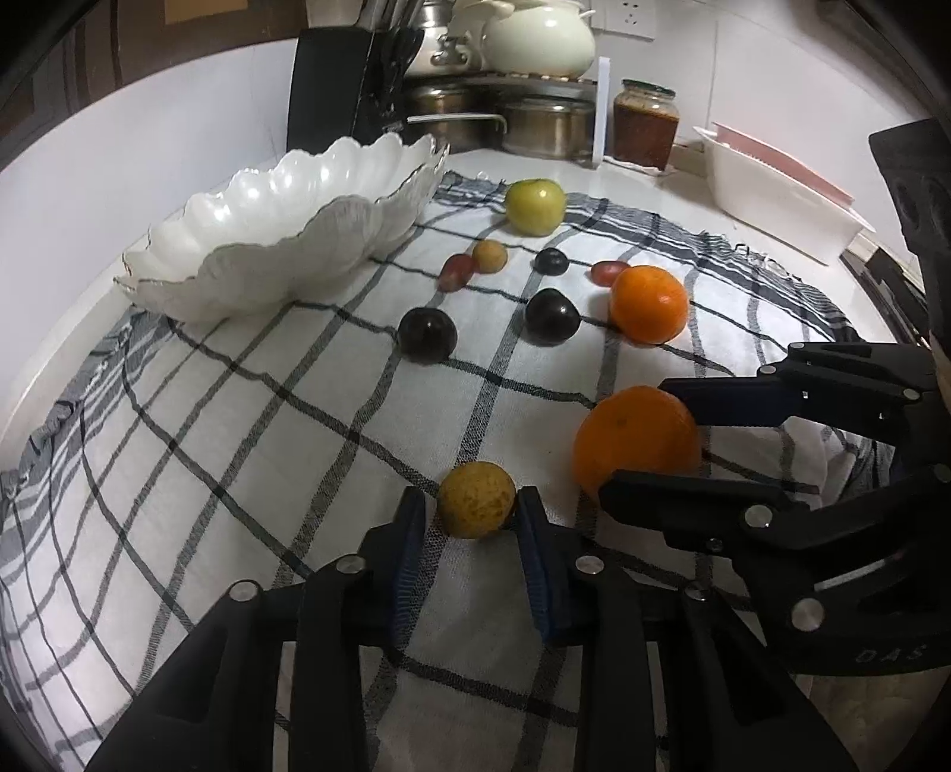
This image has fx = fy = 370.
To drag the white scalloped bowl at pixel <285, 228> away from the centre of the photo, which way should it be pulled, left or right?
left

To move the white scalloped bowl at pixel <285, 228> away from the middle of the image, do I slide it left or right?
left

